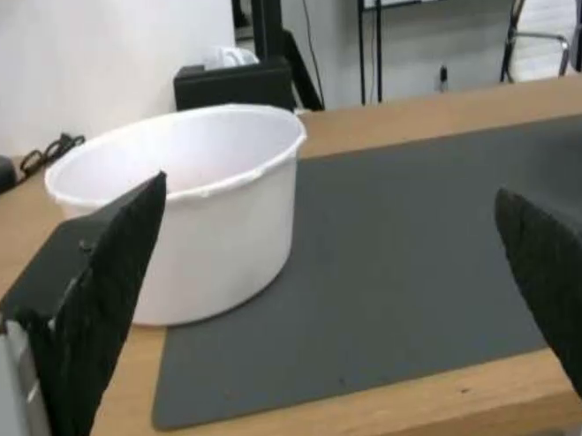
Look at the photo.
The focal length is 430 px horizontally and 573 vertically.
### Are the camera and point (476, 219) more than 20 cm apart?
Yep.

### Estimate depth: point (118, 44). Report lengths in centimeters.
80.4 cm.

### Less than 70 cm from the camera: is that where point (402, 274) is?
Yep.

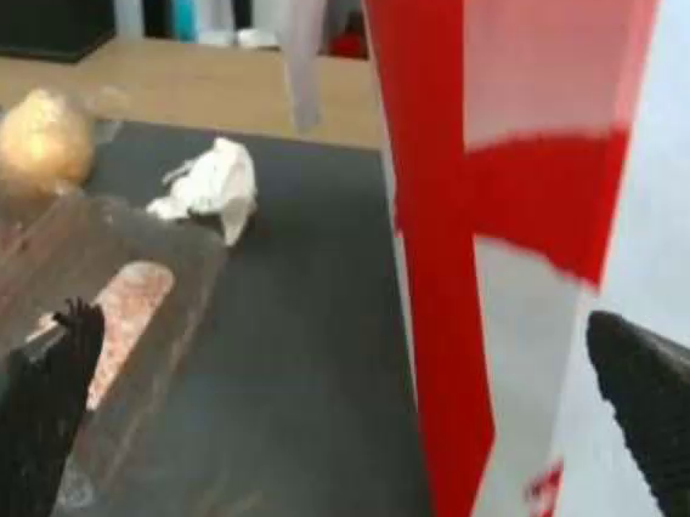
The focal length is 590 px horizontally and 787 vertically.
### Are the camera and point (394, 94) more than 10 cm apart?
Yep.

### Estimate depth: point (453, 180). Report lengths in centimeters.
19.1 cm.

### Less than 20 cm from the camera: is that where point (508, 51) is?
Yep.

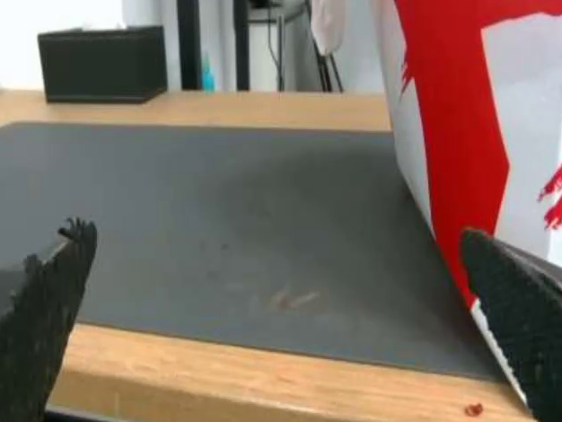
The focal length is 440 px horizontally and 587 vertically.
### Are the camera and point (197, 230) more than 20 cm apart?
Yep.

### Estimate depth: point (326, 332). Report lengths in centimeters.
27.5 cm.

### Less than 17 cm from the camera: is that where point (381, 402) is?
Nope.

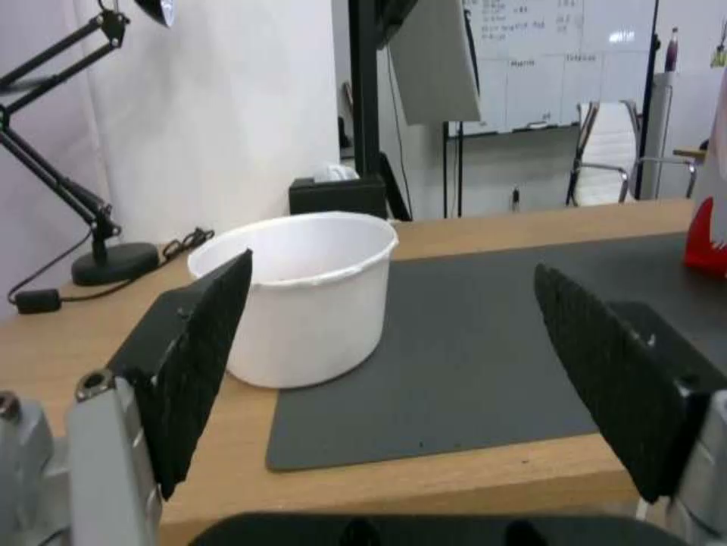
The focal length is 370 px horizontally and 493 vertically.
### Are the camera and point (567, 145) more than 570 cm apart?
Nope.

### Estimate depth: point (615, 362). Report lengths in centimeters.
8.7 cm.

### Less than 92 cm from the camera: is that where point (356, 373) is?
Yep.

